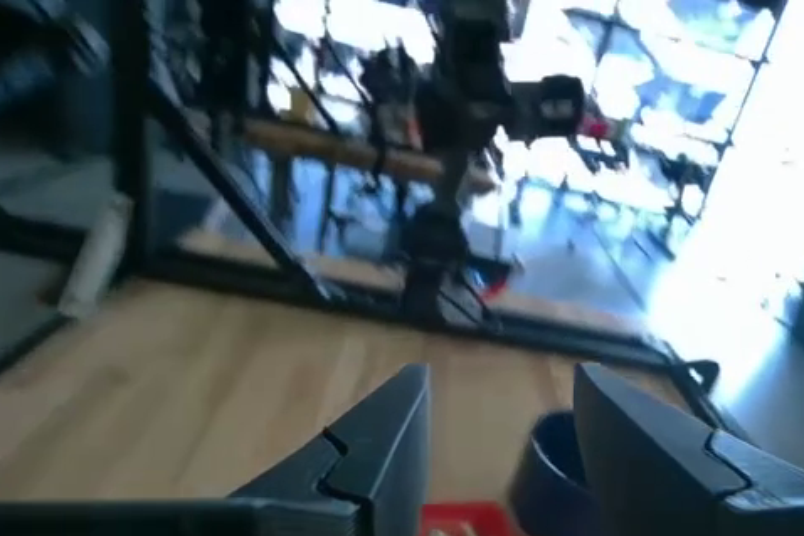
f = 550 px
Query: The dark blue mug left of the gripper?
Result: No.
Query: Say how far the tool tip is from the red basket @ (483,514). Answer in inches. A rough figure will do.
Result: 12
Query: up or down in the picture so the gripper points at the dark blue mug
Result: down
